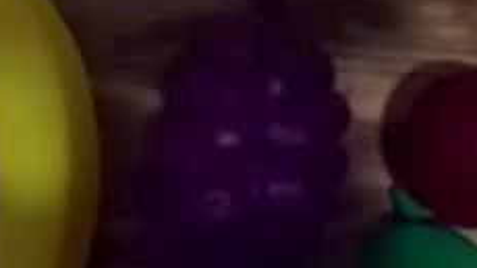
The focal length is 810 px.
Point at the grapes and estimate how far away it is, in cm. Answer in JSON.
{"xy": [239, 225], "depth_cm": 20.4}
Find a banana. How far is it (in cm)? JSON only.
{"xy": [27, 183], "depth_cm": 22.6}
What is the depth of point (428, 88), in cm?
22.7
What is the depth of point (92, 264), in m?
0.26
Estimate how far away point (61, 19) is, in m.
0.26
